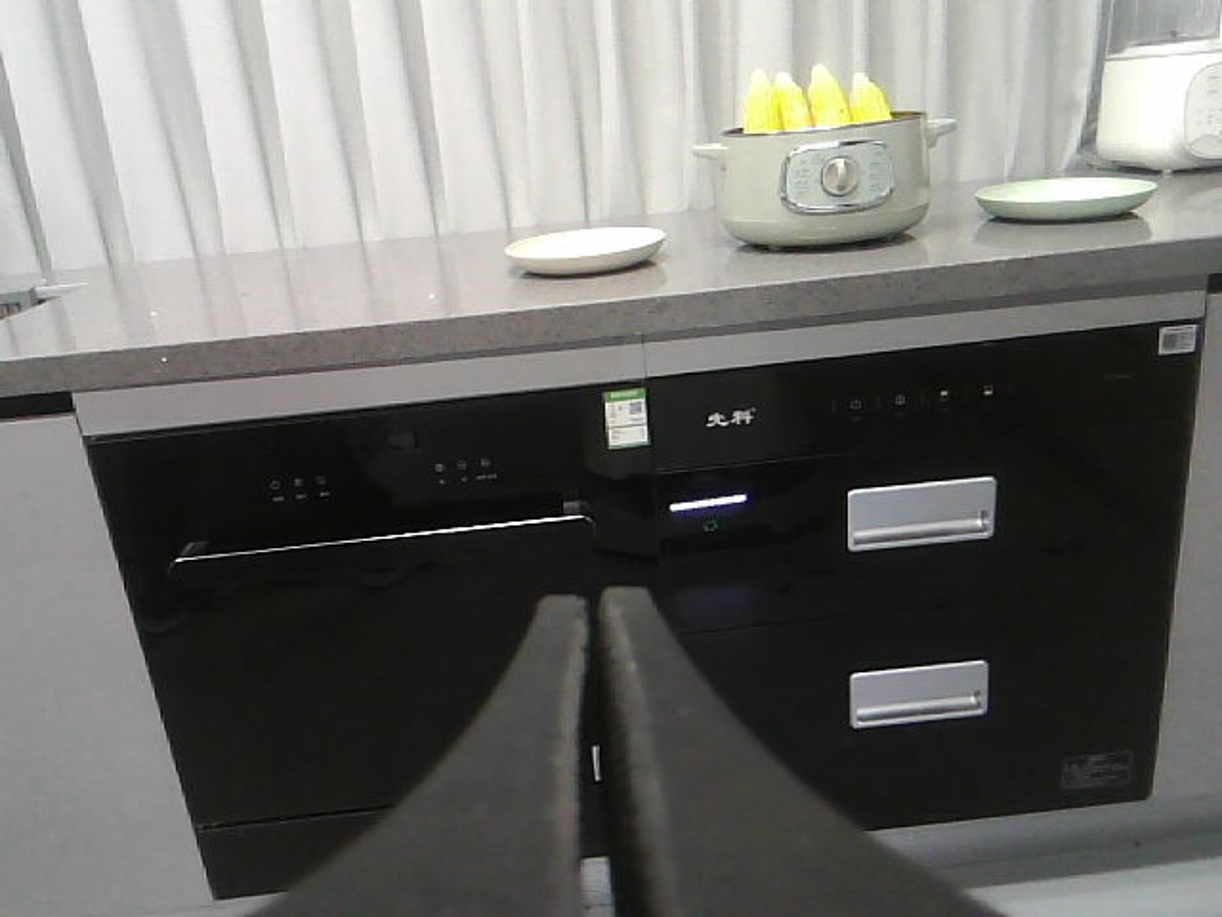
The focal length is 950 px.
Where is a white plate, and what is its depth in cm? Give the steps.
Pixel: (625, 253)
Edges: (513, 259), (661, 242)
Apparent size = √((661 - 513)² + (259 - 242)²) = 149 px
True size ≈ 17.2 cm
Depth = focal length · true size / apparent size = 950 · 17.2 / 149 = 109.7 cm
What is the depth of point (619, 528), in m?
1.053
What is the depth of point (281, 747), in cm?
111.5
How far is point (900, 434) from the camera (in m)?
1.032
